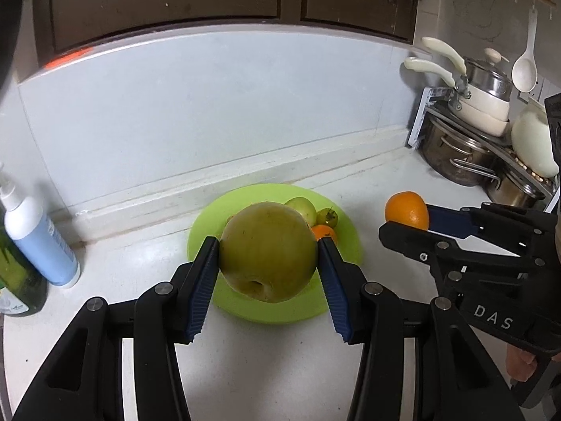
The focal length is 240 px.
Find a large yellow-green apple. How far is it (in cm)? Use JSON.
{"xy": [268, 252], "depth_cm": 9.7}
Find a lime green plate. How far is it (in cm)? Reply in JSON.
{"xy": [206, 228], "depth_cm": 30.9}
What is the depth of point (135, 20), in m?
0.233
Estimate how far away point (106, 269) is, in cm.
25.8
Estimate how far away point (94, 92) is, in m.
0.210
